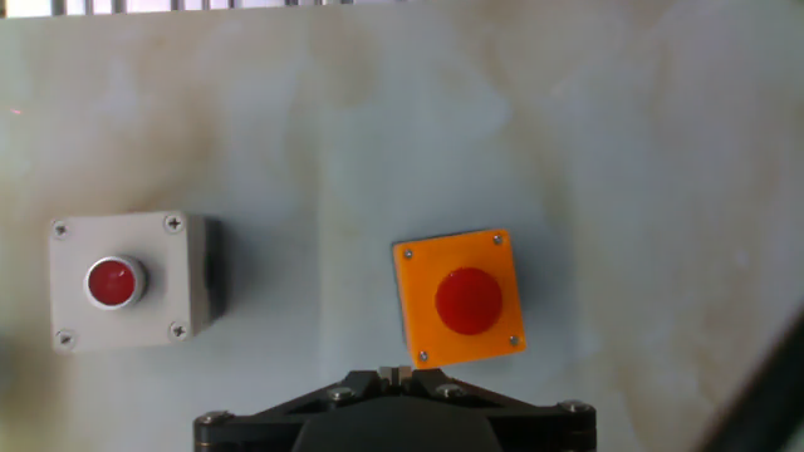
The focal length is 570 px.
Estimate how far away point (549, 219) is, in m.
0.40
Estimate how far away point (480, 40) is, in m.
0.40
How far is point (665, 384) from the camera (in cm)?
40.6
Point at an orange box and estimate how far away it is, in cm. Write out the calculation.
Position in the image: (461, 314)
Edge pixels: (450, 236), (468, 360)
Size in pixels = √((468 - 450)² + (360 - 236)²) = 125 px
Actual size ≈ 7.1 cm
Distance = focal length × actual size / size in pixels = 570 × 7.1 / 125 = 32.4 cm
